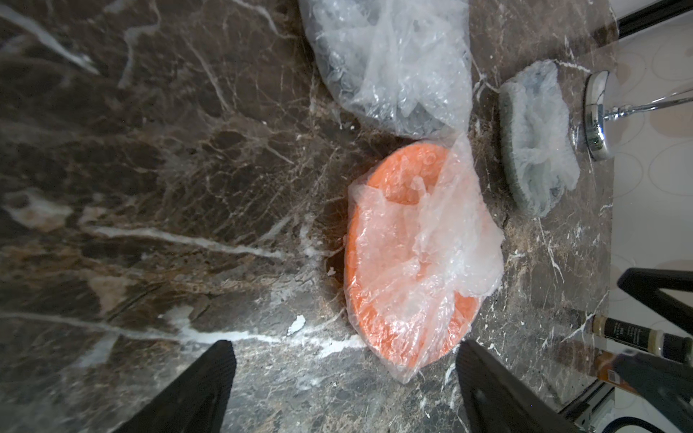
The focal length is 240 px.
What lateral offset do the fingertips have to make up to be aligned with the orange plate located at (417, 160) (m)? Right 0.050 m.
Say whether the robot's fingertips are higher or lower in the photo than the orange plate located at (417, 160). Lower.
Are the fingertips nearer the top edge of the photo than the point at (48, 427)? Yes.
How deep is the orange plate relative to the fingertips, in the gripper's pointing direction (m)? 0.101 m.
